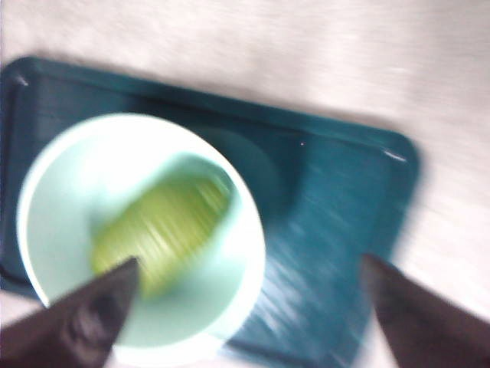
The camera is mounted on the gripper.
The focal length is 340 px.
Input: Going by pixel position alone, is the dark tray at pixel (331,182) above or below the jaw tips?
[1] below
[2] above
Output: 2
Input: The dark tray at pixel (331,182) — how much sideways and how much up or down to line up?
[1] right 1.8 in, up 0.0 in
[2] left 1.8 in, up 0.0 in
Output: 1
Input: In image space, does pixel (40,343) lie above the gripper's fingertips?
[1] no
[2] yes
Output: 1
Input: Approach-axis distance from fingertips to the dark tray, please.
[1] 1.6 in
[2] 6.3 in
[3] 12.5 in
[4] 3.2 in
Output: 4
